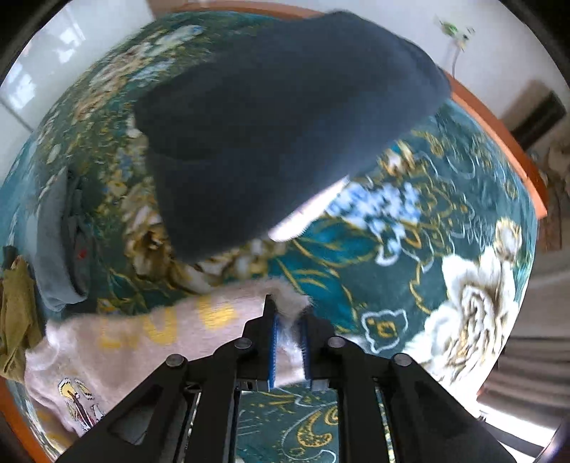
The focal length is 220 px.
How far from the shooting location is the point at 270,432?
0.629 feet

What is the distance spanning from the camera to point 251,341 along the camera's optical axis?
3.16 inches

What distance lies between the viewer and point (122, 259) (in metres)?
0.238

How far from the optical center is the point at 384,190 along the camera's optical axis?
0.820 ft

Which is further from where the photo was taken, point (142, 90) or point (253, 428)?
point (142, 90)

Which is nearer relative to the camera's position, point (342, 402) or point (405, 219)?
point (342, 402)

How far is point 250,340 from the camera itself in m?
0.081

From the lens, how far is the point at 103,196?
0.257 m

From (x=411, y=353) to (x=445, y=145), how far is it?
0.329m

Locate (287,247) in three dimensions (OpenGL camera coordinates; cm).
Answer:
(0.4, -0.3, -23.7)

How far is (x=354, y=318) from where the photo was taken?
22.1 cm

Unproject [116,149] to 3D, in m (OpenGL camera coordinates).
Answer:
(-0.291, 0.167, -0.270)

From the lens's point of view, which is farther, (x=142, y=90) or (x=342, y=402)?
(x=142, y=90)

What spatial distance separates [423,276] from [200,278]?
0.264 m

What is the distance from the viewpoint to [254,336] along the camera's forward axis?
88 mm

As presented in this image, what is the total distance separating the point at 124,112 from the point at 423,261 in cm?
56.4

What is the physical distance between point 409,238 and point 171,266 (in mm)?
288
